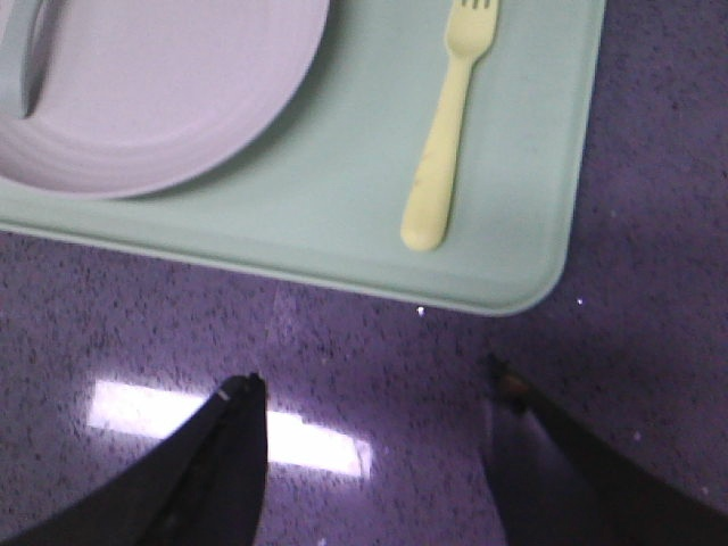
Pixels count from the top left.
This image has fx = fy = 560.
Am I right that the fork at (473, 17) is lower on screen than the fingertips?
no

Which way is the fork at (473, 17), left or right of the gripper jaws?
right

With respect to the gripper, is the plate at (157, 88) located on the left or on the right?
left

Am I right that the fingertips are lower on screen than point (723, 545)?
no

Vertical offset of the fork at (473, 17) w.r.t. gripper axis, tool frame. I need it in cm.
8.6 centimeters up

